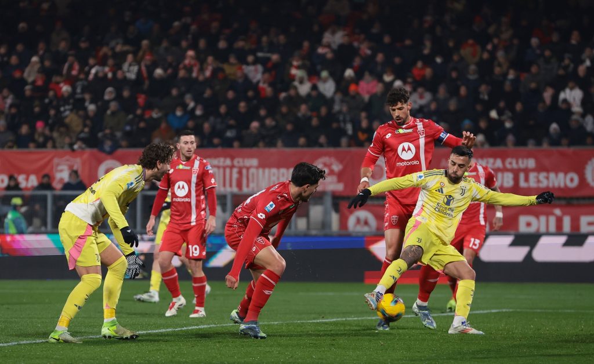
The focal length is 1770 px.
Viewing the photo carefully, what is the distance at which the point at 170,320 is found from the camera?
68.4ft

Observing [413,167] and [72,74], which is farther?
[72,74]

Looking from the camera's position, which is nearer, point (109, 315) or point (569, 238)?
point (109, 315)

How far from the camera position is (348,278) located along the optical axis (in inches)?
1350

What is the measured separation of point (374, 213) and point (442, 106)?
541cm

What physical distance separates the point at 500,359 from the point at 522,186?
20677 millimetres

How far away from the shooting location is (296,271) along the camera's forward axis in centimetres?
3503

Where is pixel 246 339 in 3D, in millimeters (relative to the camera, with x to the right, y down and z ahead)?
(-467, 1471, 16437)

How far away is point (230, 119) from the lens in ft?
138

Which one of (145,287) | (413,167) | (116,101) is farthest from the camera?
(116,101)

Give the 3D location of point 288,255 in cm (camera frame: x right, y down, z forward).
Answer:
(-16, 143, 3441)

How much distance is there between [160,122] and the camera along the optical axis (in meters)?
41.9

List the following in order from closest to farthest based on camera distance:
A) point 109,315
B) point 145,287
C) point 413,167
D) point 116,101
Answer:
point 109,315, point 413,167, point 145,287, point 116,101

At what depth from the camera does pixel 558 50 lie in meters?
41.9

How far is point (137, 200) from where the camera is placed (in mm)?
35031

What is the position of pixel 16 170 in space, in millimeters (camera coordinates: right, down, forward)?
(-6025, -243, 37937)

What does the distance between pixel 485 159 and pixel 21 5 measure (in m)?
22.0

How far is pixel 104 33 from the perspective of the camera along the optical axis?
4984 cm

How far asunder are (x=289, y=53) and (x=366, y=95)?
439 centimetres

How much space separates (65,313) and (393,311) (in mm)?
3281

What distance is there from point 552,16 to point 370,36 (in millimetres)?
4695

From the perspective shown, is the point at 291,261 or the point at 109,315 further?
the point at 291,261

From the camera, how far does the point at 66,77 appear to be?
4678 centimetres
